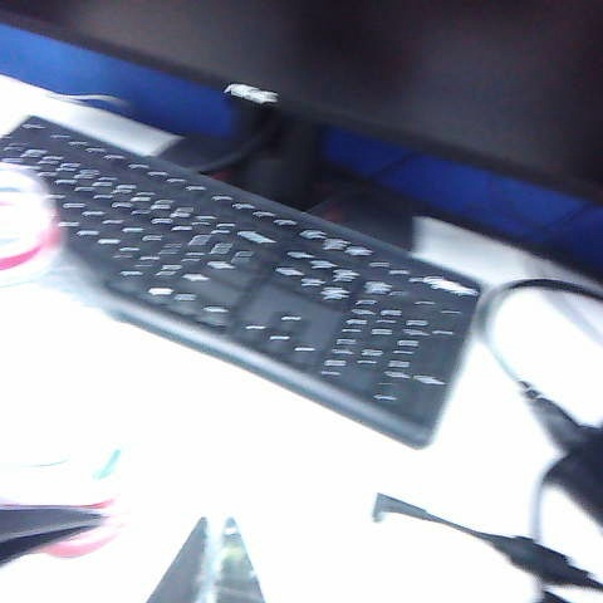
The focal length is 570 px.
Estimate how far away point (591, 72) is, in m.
0.300
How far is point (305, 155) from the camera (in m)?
0.464
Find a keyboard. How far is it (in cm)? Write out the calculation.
Position in the image: (279, 292)
Edges: (55, 200), (456, 369)
Apparent span = sqrt((456 - 55)^2 + (369 - 200)^2) = 435 px
Actual span: about 33.7 cm
Depth = focal length * actual span / apparent span = 570 * 33.7 / 435 = 44.2 cm
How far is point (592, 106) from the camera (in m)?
0.310
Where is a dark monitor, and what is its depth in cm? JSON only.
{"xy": [539, 91], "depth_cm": 31.6}
